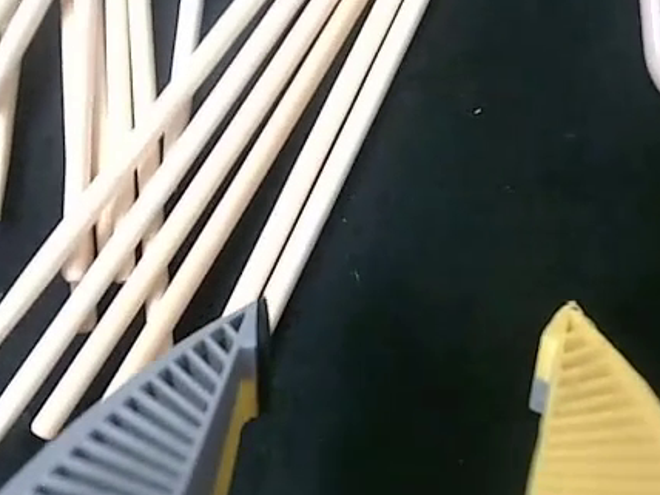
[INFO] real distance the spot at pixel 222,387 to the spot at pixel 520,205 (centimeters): 9
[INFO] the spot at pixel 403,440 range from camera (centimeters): 15
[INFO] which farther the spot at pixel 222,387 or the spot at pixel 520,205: spot at pixel 520,205
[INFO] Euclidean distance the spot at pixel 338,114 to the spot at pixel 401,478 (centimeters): 8
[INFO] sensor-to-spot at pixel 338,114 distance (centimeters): 16
